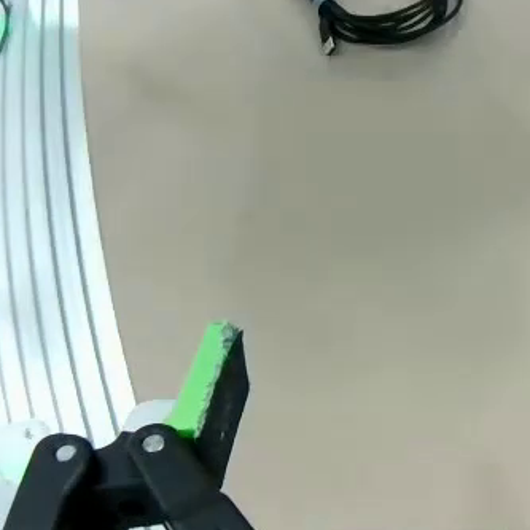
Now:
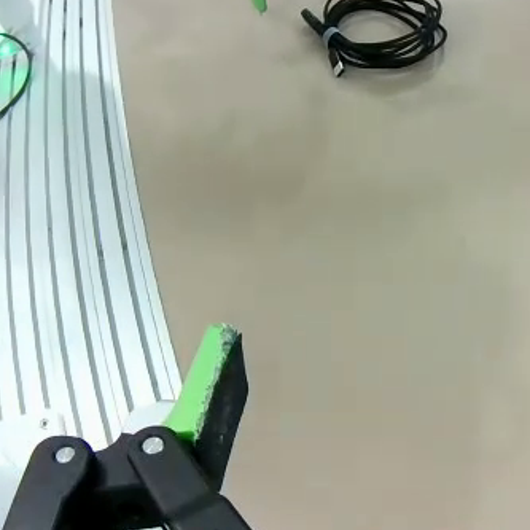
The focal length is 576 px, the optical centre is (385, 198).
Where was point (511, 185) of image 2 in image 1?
[527, 202]
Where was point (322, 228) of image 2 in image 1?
[301, 258]
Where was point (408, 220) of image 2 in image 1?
[402, 249]
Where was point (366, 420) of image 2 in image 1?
[342, 490]
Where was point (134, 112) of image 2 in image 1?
[96, 103]
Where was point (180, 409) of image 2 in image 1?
on the gripper
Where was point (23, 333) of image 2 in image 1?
[4, 333]
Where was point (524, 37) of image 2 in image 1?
out of view
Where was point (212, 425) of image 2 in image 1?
on the gripper
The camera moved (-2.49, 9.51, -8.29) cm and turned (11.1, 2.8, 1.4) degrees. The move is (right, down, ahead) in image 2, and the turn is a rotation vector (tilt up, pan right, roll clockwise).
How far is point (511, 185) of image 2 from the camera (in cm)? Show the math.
In image 1: (527, 202)
Lens distortion: small
With the camera's turn undone = (527, 202) rotated by (-11.1, -2.8, -1.4) degrees = (501, 311)
Parallax in y = 311 − 185 = 126 px
Pixels from centre = 311 − 198 = 113 px
Depth = (focal length × move down − pixels from centre × move ahead) / parallax = (576 × 9.51 − 113 × (-8.29)) / 126 = (5477.76 − (-936.77)) / 126 = 6414.53 / 126 = 50.9 cm
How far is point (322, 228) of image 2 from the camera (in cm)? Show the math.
In image 1: (301, 258)
Lens distortion: small
With the camera's turn undone = (301, 258) rotated by (-11.1, -2.8, -1.4) degrees = (271, 378)
Parallax in y = 378 − 228 = 150 px
Pixels from centre = 378 − 198 = 180 px
Depth = (focal length × move down − pixels from centre × move ahead) / parallax = (576 × 9.51 − 180 × (-8.29)) / 150 = (5477.76 − (-1492.2)) / 150 = 6969.96 / 150 = 46.5 cm
